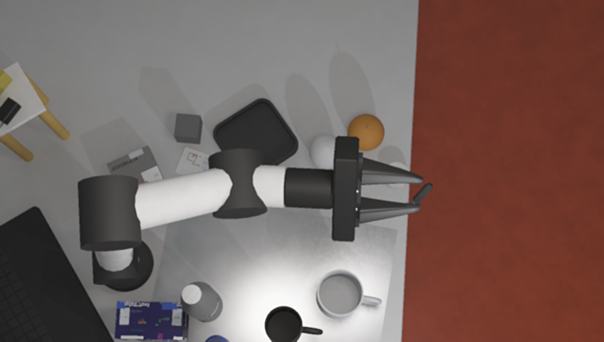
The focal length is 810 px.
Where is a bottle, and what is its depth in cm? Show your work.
Position in the image: (201, 302)
Endpoints: (189, 314), (213, 290)
Size in the image = sqrt((213 - 189)^2 + (314 - 290)^2) = 34 px
Physical size ≈ 5.7 cm
Depth = focal length * physical size / size in the image = 810 * 5.7 / 34 = 135.8 cm
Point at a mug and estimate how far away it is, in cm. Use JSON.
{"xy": [286, 325], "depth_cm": 147.5}
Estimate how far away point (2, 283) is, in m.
1.479
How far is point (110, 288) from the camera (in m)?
1.461
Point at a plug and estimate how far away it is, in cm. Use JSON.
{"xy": [422, 193], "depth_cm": 115.2}
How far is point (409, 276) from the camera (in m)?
2.128
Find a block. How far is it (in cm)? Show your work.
Position in the image: (188, 128)
Endpoints: (186, 142), (190, 114)
Size in the image = sqrt((190 - 186)^2 + (142 - 114)^2) = 28 px
Physical size ≈ 5.4 cm
Depth = focal length * physical size / size in the image = 810 * 5.4 / 28 = 156.2 cm
